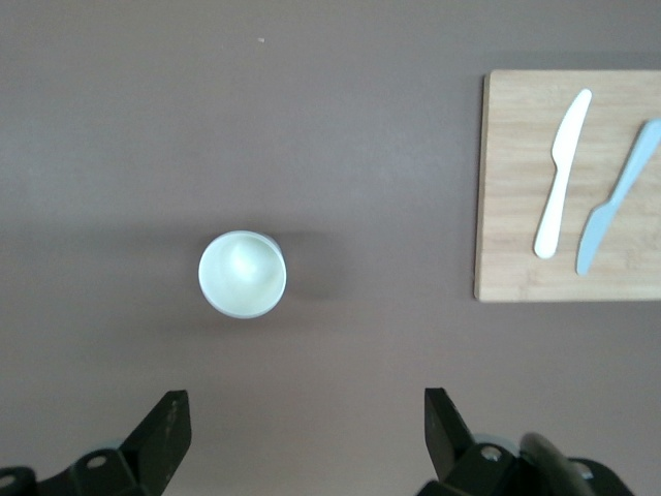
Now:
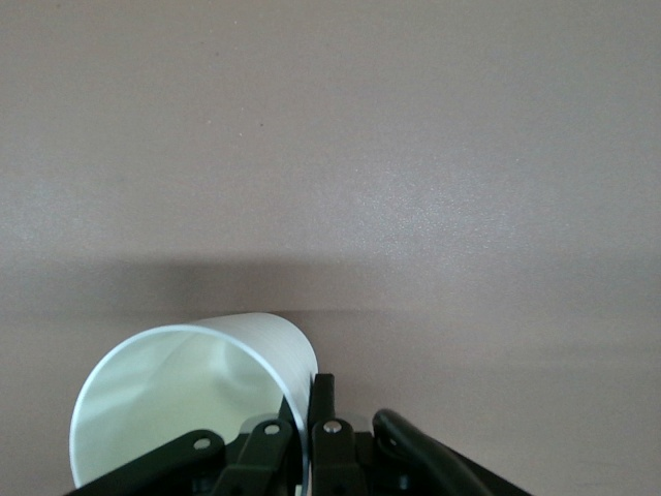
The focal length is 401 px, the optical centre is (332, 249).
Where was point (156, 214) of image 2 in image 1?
[216, 171]
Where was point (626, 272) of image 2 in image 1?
[443, 196]
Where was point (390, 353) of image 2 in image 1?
[330, 236]
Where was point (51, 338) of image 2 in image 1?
[169, 231]
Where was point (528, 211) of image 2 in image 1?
[396, 167]
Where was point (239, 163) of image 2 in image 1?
[255, 145]
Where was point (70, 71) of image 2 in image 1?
[169, 99]
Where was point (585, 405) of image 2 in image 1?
[422, 259]
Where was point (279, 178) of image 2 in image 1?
[275, 152]
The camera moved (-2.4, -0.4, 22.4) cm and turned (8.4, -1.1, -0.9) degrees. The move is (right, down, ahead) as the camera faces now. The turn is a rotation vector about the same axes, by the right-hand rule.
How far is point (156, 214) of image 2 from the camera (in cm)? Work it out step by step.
In image 1: (216, 171)
Lens distortion: small
With the camera's turn undone = (216, 171) rotated by (-8.4, 1.1, 0.9) degrees = (227, 229)
Shift in x = 227 - 156 = 71 px
Pixels from centre = 227 - 332 = -105 px
Depth = (focal length * move right - pixels from centre * move ahead) / shift = (401 * (-2.4) - (-105) * 22.4) / 71 = (-962.4 - (-2352)) / 71 = 1389.6 / 71 = 19.6 cm
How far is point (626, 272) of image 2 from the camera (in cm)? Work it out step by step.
In image 1: (443, 196)
Lens distortion: small
With the camera's turn undone = (443, 196) rotated by (-8.4, 1.1, 0.9) degrees = (451, 257)
Shift in x = 451 - 626 = -175 px
Pixels from centre = 451 - 332 = 119 px
Depth = (focal length * move right - pixels from centre * move ahead) / shift = (401 * (-2.4) - 119 * 22.4) / (-175) = (-962.4 - 2665.6) / (-175) = -3628 / (-175) = 20.7 cm
